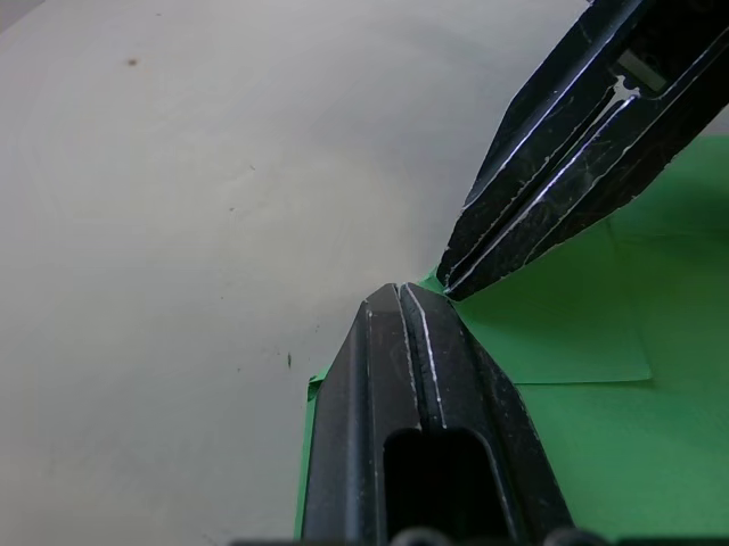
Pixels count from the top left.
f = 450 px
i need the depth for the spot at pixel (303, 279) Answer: That's 0.107 meters.
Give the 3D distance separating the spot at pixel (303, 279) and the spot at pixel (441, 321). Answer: About 0.043 meters apart.
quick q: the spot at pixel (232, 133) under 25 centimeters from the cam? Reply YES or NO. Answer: YES
